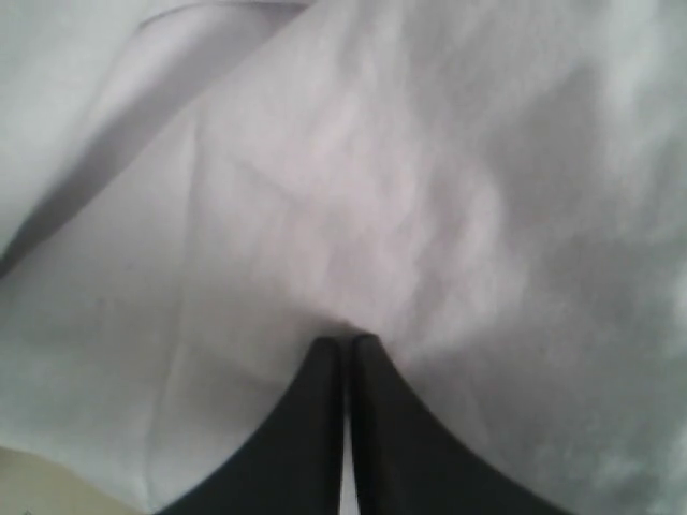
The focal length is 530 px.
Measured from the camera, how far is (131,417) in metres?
0.125

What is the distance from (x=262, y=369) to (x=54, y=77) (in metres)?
0.077

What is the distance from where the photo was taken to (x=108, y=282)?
0.124m

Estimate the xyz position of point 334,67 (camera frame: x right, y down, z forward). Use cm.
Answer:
(-0.2, -3.5, 11.0)

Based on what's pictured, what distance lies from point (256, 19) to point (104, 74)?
0.113 feet

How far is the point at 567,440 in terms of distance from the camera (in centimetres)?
11.6

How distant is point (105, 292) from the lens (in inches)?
4.90

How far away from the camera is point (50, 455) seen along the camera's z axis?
13.0cm

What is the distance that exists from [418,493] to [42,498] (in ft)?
0.467

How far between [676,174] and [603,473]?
0.213ft

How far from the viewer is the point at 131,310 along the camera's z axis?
0.124 metres

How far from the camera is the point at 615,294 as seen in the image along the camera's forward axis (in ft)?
0.357

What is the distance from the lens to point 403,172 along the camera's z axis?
0.112 metres

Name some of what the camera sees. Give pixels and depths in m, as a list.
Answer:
- white cloth [429,193]: 0.112 m

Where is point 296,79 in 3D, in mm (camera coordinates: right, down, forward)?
(-9, -32, 111)
